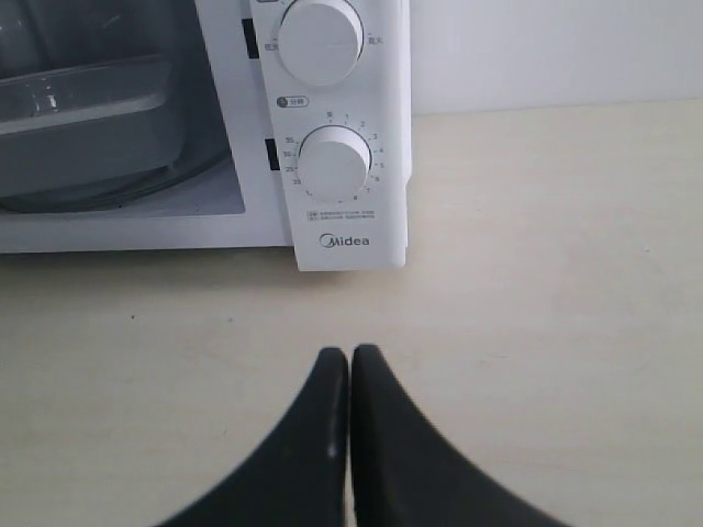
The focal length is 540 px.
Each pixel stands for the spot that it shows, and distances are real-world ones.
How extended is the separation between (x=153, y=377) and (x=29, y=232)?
190 millimetres

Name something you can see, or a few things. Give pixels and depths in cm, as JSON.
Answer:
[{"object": "Midea logo", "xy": [344, 239], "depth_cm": 37.7}]

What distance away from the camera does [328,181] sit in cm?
33.7

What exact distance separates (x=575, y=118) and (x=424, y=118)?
0.17 meters

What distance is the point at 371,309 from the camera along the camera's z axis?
392 millimetres

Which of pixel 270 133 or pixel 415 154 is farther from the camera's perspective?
pixel 415 154

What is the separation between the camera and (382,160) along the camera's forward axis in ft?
1.13

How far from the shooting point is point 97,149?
1.419ft

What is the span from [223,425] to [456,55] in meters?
0.48

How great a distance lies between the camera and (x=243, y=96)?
339 millimetres

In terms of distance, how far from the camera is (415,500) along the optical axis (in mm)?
63

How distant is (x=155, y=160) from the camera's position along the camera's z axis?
1.472 feet

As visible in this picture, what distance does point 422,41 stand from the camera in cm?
60.8

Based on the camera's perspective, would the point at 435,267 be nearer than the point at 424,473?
No

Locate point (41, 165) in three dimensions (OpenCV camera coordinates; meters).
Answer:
(-0.242, -0.059, 0.429)

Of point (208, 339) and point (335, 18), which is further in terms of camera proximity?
point (208, 339)

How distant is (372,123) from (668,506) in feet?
0.83

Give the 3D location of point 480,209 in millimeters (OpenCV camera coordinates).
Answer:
(118, -29, 487)
